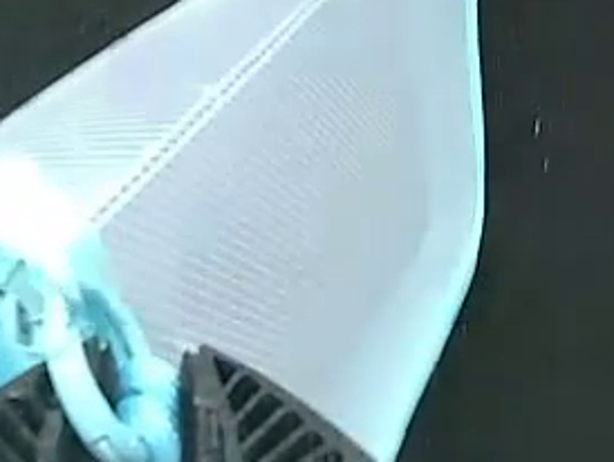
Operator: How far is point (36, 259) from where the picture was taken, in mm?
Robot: 118mm, roughly.
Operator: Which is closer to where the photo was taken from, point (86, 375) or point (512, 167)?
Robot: I'd say point (86, 375).
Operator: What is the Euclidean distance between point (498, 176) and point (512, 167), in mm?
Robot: Estimated: 5mm.
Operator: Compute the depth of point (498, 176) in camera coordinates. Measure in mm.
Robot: That's 329mm.
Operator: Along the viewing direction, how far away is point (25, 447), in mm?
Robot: The camera is 104mm from point (25, 447).
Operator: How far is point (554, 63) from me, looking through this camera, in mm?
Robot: That's 335mm.
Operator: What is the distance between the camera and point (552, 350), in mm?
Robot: Roughly 329mm from the viewpoint.
